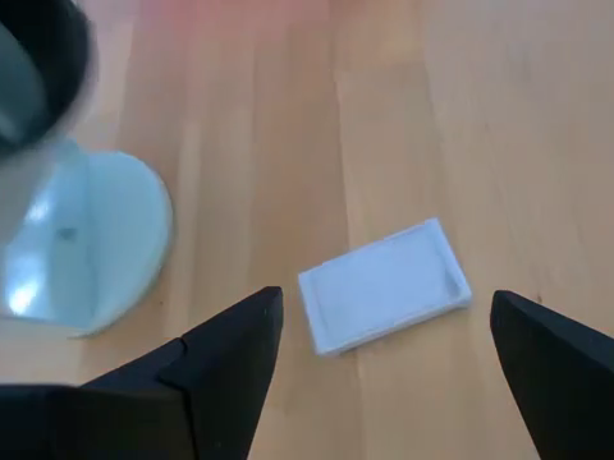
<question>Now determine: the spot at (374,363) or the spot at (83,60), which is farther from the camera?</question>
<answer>The spot at (374,363).</answer>
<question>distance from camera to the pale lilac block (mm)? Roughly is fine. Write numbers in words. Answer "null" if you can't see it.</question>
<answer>One hundred fifty-seven millimetres.</answer>
